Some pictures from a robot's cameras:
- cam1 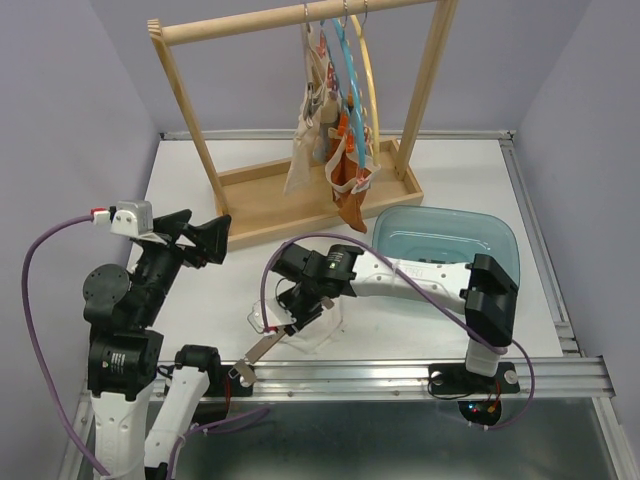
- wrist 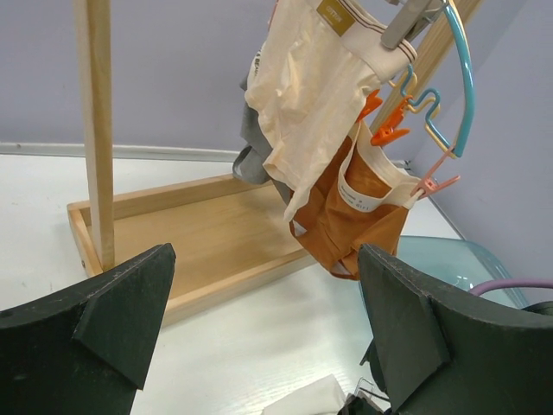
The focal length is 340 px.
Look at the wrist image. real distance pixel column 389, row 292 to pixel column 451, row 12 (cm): 32.6
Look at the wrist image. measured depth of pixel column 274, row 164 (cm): 49.5
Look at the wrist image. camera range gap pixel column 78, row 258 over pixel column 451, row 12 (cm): 21.4
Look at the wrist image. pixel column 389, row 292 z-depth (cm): 10.9
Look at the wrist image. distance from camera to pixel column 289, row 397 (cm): 48.4
